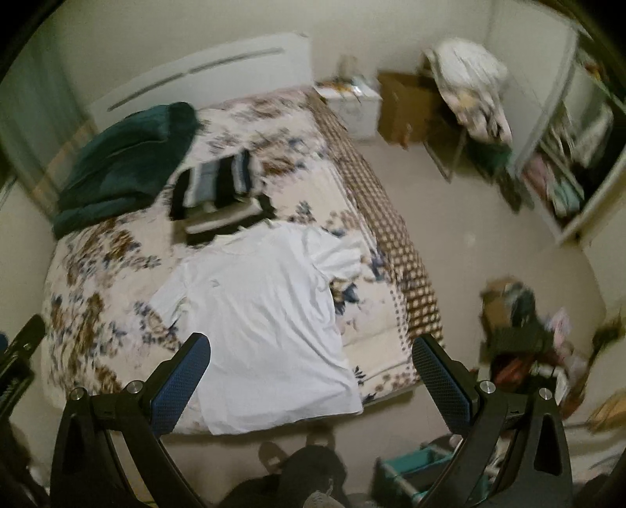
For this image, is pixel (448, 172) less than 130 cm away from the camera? No
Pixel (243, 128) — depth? I'd estimate 110.5 cm.
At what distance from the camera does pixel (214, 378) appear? The depth is 54.2 cm.
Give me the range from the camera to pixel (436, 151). Looks like 172.0 cm.
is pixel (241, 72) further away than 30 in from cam Yes
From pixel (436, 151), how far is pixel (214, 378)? 221.7 cm or so.
